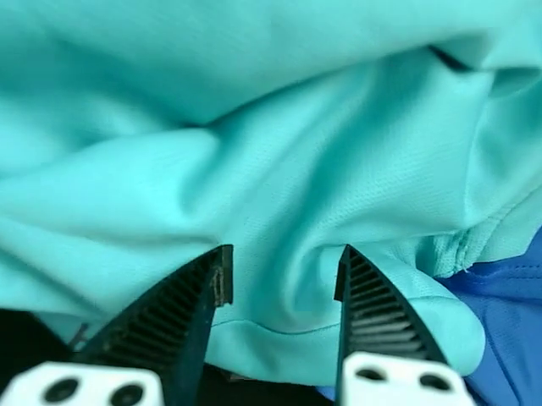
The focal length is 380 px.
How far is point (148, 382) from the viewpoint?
0.241 ft

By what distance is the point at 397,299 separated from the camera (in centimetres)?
9.7

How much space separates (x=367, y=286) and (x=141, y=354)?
58mm

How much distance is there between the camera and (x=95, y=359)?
3.21 inches

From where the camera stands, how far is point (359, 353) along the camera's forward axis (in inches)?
3.19

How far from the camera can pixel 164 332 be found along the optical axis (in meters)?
0.091

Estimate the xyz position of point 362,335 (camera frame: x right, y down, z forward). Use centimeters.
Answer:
(2.3, 3.2, 8.8)

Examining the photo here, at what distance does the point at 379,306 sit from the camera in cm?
9.6

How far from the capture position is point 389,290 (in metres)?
0.100

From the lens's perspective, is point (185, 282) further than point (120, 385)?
Yes

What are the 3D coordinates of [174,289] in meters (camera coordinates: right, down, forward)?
(-0.024, 0.025, 0.104)

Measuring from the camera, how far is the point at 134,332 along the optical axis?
0.089m

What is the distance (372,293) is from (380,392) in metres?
0.031

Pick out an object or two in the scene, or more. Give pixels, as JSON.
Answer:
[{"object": "teal shirt", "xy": [271, 144]}, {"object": "blue shirt", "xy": [508, 331]}]

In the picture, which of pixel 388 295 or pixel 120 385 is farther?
pixel 388 295
